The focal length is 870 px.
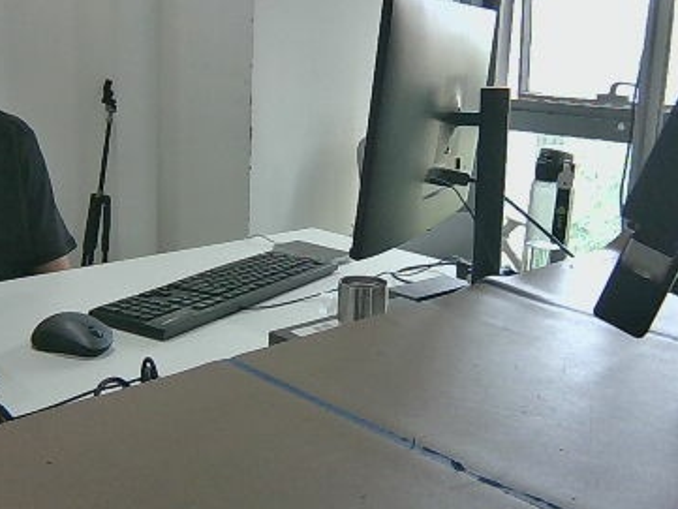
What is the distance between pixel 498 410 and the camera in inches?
28.30

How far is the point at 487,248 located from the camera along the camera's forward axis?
4.112ft

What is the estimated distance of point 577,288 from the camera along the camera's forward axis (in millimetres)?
1103

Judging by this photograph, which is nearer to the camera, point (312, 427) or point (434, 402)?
point (312, 427)

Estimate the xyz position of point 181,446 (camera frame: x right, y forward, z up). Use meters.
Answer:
(-0.115, 0.634, -0.139)

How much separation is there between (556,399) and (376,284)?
0.32m

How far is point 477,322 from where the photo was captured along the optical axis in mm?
949

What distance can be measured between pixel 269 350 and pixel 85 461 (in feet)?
0.85

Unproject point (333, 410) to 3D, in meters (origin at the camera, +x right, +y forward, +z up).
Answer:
(-0.005, 0.705, -0.125)

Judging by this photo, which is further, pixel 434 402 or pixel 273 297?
pixel 273 297

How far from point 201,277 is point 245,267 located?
8.3 cm

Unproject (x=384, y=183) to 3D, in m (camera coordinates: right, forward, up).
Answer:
(0.056, 1.082, 0.089)

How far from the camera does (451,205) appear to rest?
1.30 metres

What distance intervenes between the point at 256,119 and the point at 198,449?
5.962 ft

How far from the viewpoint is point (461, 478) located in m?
0.60

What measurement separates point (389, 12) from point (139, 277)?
23.50 inches

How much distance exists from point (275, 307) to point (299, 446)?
2.000 ft

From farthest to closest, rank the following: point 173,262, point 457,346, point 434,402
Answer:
point 173,262, point 457,346, point 434,402

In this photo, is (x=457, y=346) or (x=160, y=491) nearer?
(x=160, y=491)

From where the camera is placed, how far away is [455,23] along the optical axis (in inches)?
46.55

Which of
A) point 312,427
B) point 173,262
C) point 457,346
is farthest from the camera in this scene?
point 173,262

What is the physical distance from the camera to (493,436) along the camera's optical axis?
67.0 centimetres

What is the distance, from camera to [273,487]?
1.900 feet
